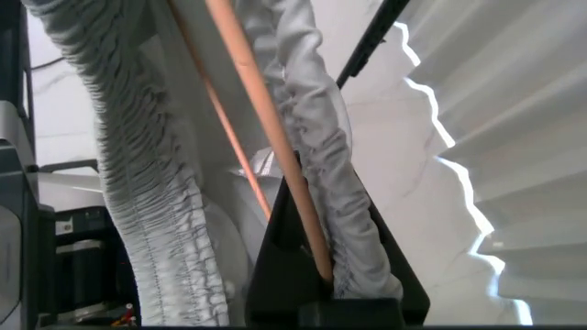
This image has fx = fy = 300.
Q1. What's the 3D distance pixel [449, 39] to pixel [519, 150]?
A: 516 mm
B: 235 mm
A1. A: 516 mm

Q2. What's the 3D distance pixel [473, 300] to pixel [410, 202]?
A: 202 mm
B: 94 mm
C: 434 mm
A2. C: 434 mm

Q3. What's the 3D distance pixel [75, 148] to pixel [513, 35]?
A: 4202 mm
B: 2516 mm
C: 1507 mm
D: 902 mm
A3. C: 1507 mm

Q4. Which sits further from the lens, pixel [449, 39] or pixel [75, 148]?
A: pixel [449, 39]
B: pixel [75, 148]
A4. A: pixel [449, 39]

Q5. What's the distance to pixel [410, 202] from the camera position?
A: 1213 mm
B: 2418 mm
C: 4817 mm
A5. A: 1213 mm

